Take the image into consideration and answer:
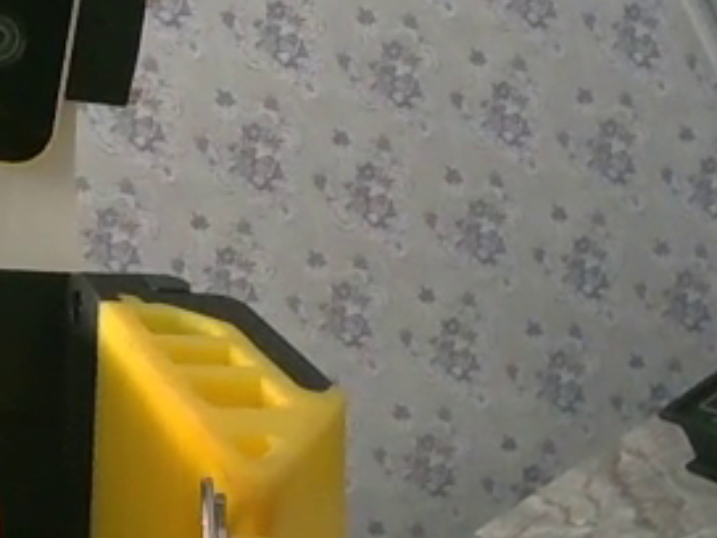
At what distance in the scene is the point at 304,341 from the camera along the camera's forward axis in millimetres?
743

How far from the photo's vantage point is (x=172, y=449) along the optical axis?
0.401 feet

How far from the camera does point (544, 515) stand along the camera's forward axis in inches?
27.89

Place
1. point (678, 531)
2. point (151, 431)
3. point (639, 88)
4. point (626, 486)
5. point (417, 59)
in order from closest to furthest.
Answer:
point (151, 431) < point (678, 531) < point (626, 486) < point (417, 59) < point (639, 88)

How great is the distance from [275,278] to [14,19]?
56.7 centimetres

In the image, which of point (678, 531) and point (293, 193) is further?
point (293, 193)

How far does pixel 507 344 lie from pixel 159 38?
1.106ft

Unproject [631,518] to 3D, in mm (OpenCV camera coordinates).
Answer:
(162, 150, 663)

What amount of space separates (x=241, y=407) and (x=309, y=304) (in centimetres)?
60.7

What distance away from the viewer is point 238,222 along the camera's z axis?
2.357 feet

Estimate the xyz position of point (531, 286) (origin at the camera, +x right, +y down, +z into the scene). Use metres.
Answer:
(0.124, 0.012, 0.787)

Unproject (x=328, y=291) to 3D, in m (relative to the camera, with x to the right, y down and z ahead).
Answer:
(-0.023, 0.016, 0.742)

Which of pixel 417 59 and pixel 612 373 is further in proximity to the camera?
pixel 612 373

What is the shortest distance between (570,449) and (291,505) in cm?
72.7

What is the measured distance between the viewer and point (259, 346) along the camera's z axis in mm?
151

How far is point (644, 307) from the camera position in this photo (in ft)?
2.67

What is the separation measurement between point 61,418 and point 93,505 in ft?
0.08

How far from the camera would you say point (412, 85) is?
0.74 meters

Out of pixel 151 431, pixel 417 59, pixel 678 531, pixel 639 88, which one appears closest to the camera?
pixel 151 431

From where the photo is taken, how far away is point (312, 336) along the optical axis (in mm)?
743

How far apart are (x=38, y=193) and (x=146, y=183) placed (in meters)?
0.53

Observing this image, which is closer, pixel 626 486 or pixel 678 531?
pixel 678 531

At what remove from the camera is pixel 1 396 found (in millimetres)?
165
